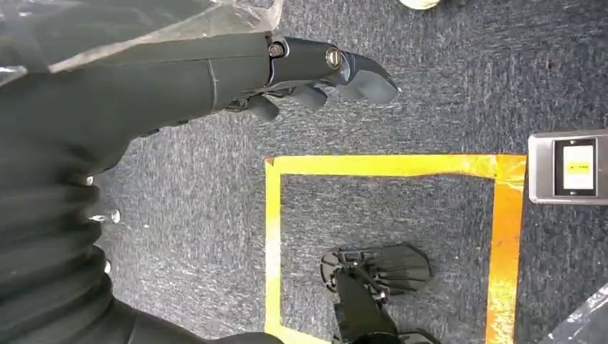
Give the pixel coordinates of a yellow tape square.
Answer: (388, 167)
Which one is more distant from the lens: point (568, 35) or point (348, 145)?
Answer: point (348, 145)
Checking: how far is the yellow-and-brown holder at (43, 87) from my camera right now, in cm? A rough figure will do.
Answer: I can't find the yellow-and-brown holder in this picture.
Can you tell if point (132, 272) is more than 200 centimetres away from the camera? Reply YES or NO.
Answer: NO
